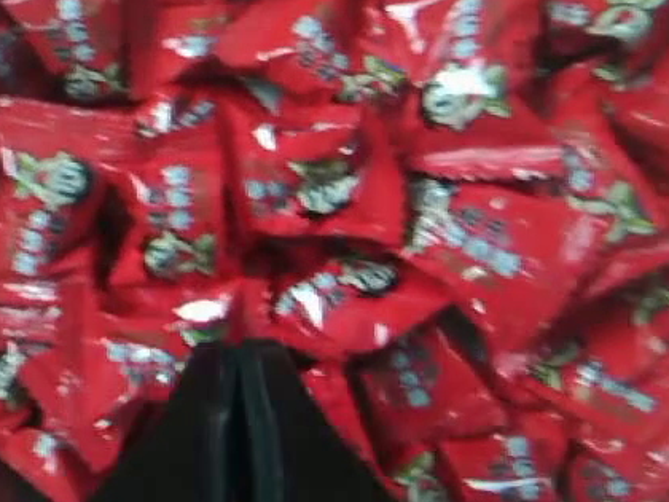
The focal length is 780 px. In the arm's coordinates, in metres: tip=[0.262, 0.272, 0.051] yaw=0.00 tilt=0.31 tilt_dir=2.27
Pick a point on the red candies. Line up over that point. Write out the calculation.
Red candies: at (293, 180)
Spot straight below the gripper: (276, 322)
Offset right in the picture ~ 0.003 m
Offset up in the picture ~ 0.030 m
Picture right, in the arm's axes = (cos(yaw), sin(yaw)) = (cos(0.00), sin(0.00)) = (1.000, 0.000)
Picture up, in the arm's axes = (-sin(yaw), cos(yaw)) = (0.000, 1.000)
Move = offset right * picture right + offset up * picture up = 0.003 * (1.000, 0.000) + 0.030 * (0.000, 1.000) = (0.003, 0.030) m
New position = tip + move = (0.262, 0.272) + (0.003, 0.030) = (0.265, 0.302) m
Distance to move = sqrt(0.003**2 + 0.030**2) = 0.030 m
Lined up before moving (within 0.02 m)? 0.030 >= 0.02, so no
